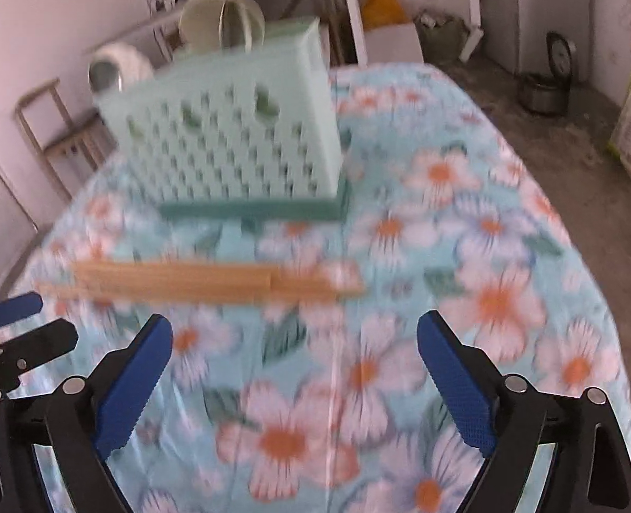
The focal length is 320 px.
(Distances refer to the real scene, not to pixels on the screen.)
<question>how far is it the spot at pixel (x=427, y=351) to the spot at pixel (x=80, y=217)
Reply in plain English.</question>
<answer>It's about 387 mm.</answer>
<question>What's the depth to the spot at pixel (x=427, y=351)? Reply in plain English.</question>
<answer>102 mm from the camera.</answer>
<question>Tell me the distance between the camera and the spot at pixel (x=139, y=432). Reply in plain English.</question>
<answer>152 mm, roughly.</answer>
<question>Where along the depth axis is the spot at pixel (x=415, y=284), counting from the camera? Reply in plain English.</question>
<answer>I'd say 192 mm.</answer>
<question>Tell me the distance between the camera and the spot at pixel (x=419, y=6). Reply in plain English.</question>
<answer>It's about 1590 mm away.</answer>
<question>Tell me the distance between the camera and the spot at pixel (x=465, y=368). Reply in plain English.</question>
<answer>Depth: 78 mm.</answer>
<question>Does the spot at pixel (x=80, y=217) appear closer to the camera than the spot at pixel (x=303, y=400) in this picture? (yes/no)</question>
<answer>No.</answer>
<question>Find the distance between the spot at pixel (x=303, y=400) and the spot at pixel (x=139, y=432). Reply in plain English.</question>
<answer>Somewhere around 102 mm.</answer>
